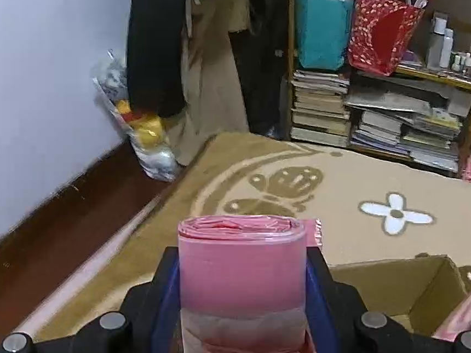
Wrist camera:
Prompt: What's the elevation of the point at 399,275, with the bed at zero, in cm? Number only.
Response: 8.9

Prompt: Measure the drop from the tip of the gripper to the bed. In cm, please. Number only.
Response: 22.0

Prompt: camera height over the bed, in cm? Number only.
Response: 32.1

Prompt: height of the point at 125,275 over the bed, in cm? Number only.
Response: 0.0

